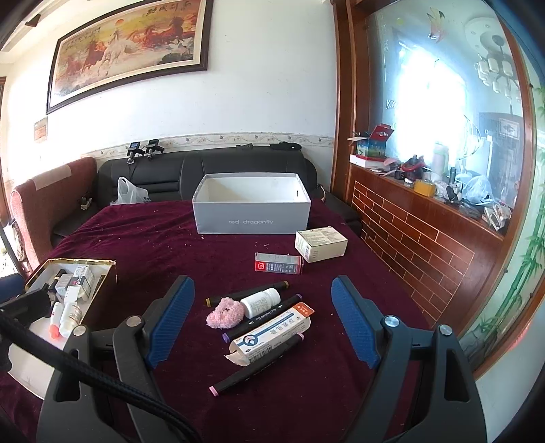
Prompt: The white box @ x=321, y=244 — real length?
Response: 0.123 m.

Prompt: How far into the scene is the red box @ x=278, y=263, counting from the camera?
Response: 0.404 m.

Prompt: Which is nearest the camera out of the long white-and-blue box @ x=271, y=336 and the open grey shoe box @ x=251, y=218?
Response: The long white-and-blue box.

Prompt: Does the white box @ x=321, y=244 or the white bottle @ x=261, y=302 sit farther from the camera?
Response: The white box.

